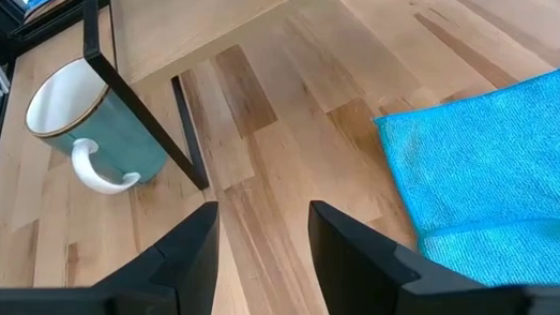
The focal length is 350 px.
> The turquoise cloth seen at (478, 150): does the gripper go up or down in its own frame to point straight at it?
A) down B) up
A) down
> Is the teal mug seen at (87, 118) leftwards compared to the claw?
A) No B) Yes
B) Yes
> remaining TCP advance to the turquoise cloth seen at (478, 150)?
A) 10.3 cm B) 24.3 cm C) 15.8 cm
C) 15.8 cm
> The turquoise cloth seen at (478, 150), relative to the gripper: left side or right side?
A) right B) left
A) right
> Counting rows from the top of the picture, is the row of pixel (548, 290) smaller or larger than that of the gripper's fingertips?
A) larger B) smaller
A) larger
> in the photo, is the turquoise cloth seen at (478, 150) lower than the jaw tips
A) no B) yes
A) no
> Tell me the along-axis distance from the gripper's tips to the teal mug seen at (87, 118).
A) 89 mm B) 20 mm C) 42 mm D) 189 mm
D) 189 mm
